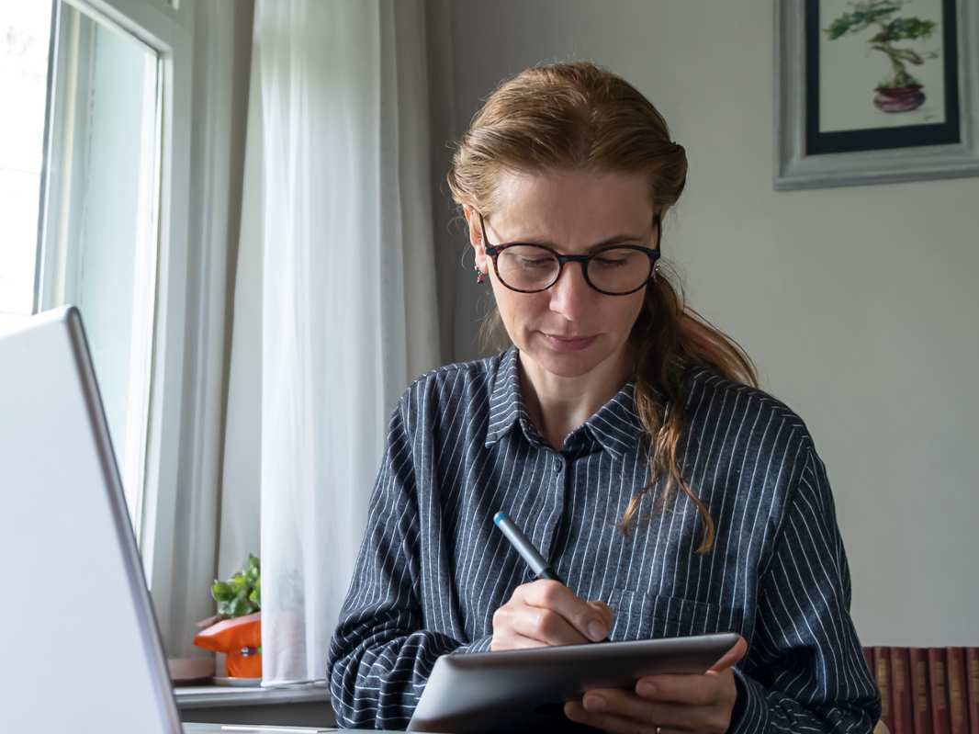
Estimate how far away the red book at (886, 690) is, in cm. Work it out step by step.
Opposite edges: (877, 646), (898, 733)
Physical span ≈ 15.8 cm
Span in the image = sqrt((898 - 877)^2 + (733 - 646)^2) = 89 px
Focal length ≈ 1310 px
Depth = focal length * physical span / span in the image = 1310 * 15.8 / 89 = 232.6 cm
